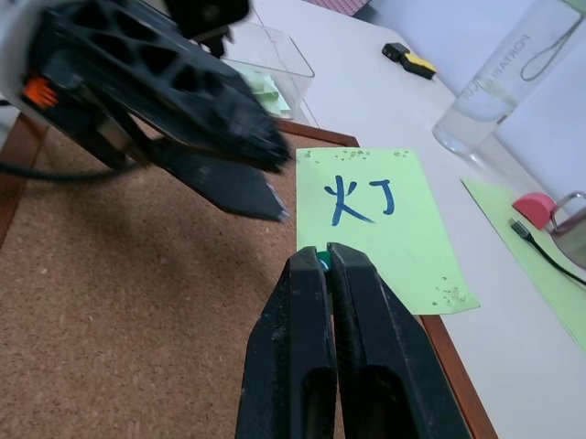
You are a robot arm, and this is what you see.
the spot at pixel [53, 135] depth estimate (cm)	23.6
distance from camera to the spot at pixel [374, 279] (cm)	7.5
depth to the spot at pixel [189, 375] (cm)	17.2
depth reading for the spot at pixel [117, 354] (cm)	16.5
true distance the spot at pixel [345, 168] to the spot at pixel [189, 375] (cm)	12.2
